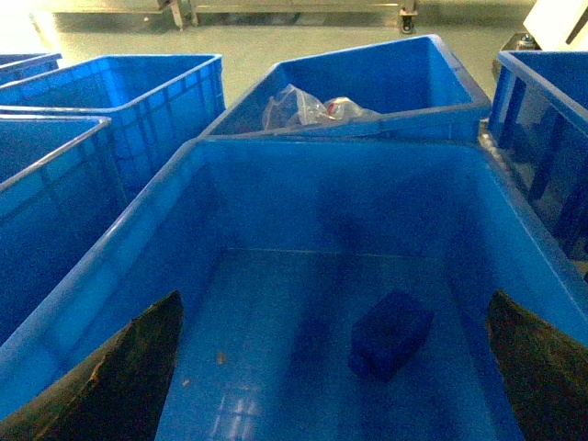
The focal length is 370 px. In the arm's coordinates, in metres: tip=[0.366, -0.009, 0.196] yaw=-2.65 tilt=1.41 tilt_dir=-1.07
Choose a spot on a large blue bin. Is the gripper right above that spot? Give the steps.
Large blue bin: at (62, 193)
Where the gripper would land: below the image
Offset right in the image ≈ -0.292 m
Offset up in the image ≈ 0.292 m
Image right, in the arm's axes = (cos(yaw), sin(yaw)) = (cos(-2.65), sin(-2.65)) = (-0.882, -0.472)
Image up, in the arm's axes = (-sin(yaw), cos(yaw)) = (0.472, -0.882)
Move = offset right · image right + offset up · image up = -0.292 · (-0.882, -0.472) + 0.292 · (0.472, -0.882) = (0.395, -0.120) m
Target = tip + move = (0.366, -0.009) + (0.395, -0.120) = (0.761, -0.129) m
Distance to move = √(0.395² + (-0.120)²) = 0.413 m
Lined up (within 0.02 m)? 0.413 ≥ 0.02, so no
